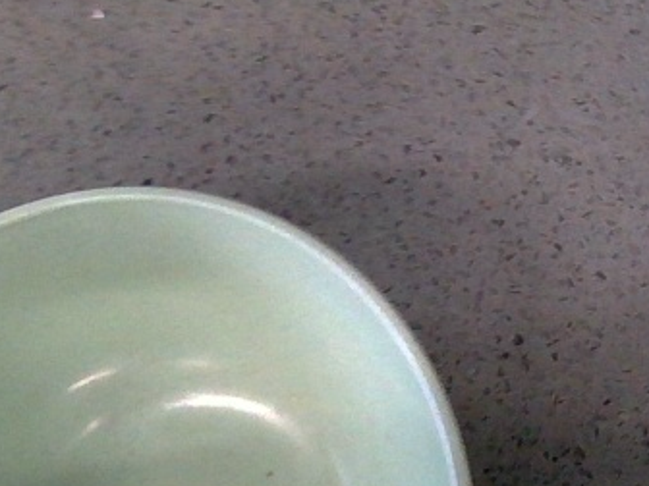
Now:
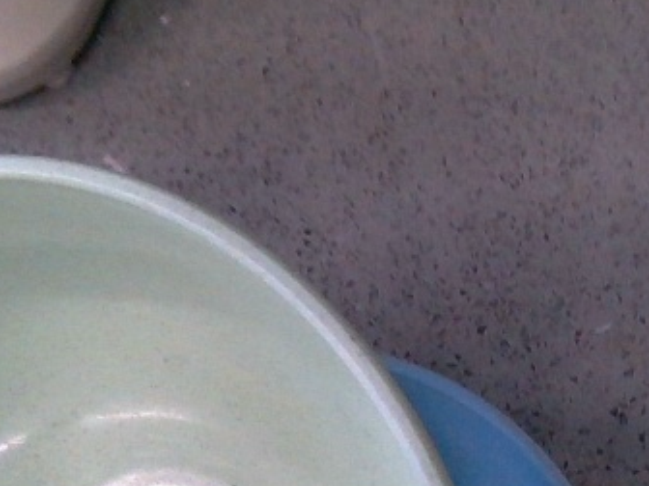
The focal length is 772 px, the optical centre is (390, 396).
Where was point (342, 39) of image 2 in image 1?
out of view
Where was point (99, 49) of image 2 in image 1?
out of view
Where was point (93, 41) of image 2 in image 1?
out of view
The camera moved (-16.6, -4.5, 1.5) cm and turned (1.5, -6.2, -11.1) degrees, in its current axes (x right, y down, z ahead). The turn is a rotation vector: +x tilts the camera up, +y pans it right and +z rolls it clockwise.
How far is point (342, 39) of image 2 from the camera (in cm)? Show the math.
Same point in image 1: out of view, so can't triangulate
Depth by eye ≈ 26.3 cm
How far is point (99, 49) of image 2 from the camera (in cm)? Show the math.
Same point in image 1: out of view, so can't triangulate
Depth by eye ≈ 27.9 cm
